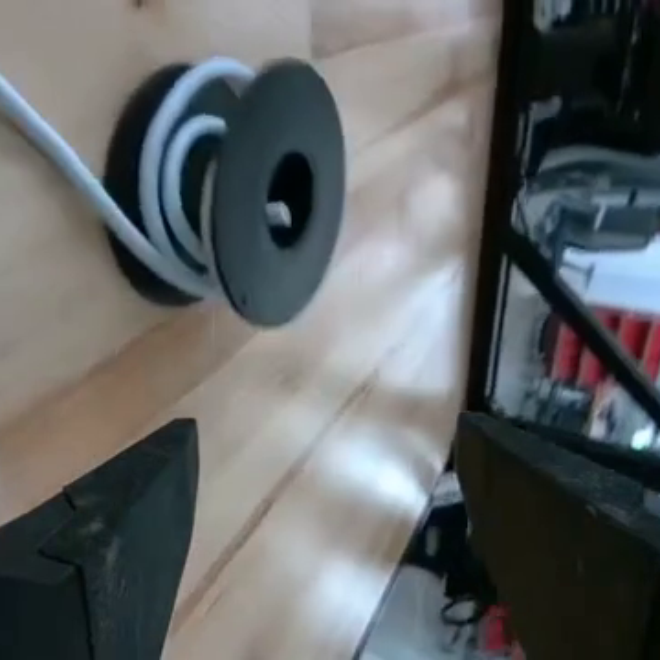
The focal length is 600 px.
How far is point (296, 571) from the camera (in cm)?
31.7
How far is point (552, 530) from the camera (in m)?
0.073
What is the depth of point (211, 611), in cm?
24.3
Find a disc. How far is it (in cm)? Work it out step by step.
Location: (281, 156)
Endpoints: (269, 326), (288, 60)
Size in the image = √((288 - 269)² + (326 - 60)²) = 267 px
Physical size ≈ 6.9 cm
Depth = focal length · physical size / size in the image = 600 · 6.9 / 267 = 15.5 cm
